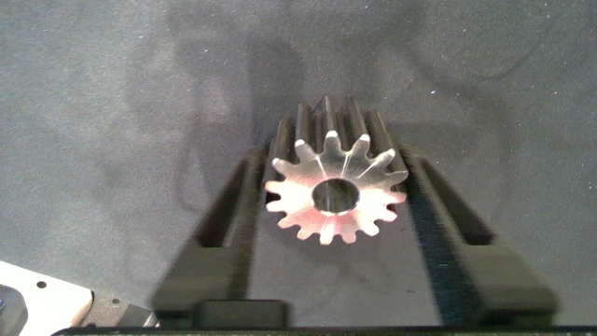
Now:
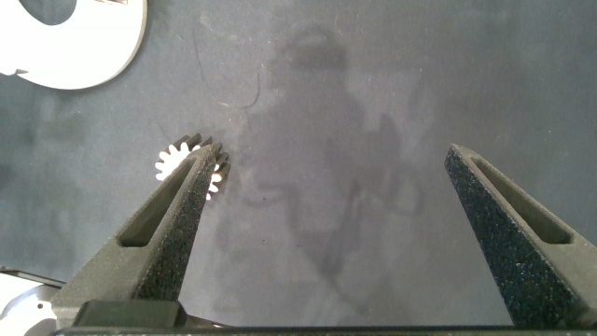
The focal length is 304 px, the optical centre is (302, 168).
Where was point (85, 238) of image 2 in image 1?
[55, 213]
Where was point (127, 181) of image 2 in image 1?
[163, 145]
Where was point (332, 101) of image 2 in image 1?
out of view
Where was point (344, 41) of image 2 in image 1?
out of view
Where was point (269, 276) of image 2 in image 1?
[344, 314]
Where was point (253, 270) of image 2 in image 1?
[327, 304]
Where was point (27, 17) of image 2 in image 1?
out of view
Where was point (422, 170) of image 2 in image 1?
out of view
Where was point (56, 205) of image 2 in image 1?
out of view
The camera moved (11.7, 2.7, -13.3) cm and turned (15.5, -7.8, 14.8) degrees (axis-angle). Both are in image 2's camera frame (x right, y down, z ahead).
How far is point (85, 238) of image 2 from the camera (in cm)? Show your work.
In image 1: (55, 213)
Lens distortion: small
Without the rotation = (55, 213) rotated by (-15.5, 7.8, -14.8) degrees = (125, 353)
Shift in y = 353 - 238 = 115 px
Pixels from centre = 353 - 168 = 185 px
Depth = (focal length * move down - pixels from centre * move ahead) / shift = (304 * 2.7 - 185 * (-13.3)) / 115 = (820.8 - (-2460.5)) / 115 = 3281.3 / 115 = 28.5 cm
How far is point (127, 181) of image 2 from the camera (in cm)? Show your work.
In image 1: (163, 145)
Lens distortion: small
Without the rotation = (163, 145) rotated by (-15.5, 7.8, -14.8) degrees = (216, 257)
Shift in x = 216 - 127 = 89 px
Pixels from centre = 216 - 302 = -86 px
Depth = (focal length * move right - pixels from centre * move ahead) / shift = (304 * 11.7 - (-86) * (-13.3)) / 89 = (3556.8 - 1143.8) / 89 = 2413 / 89 = 27.1 cm
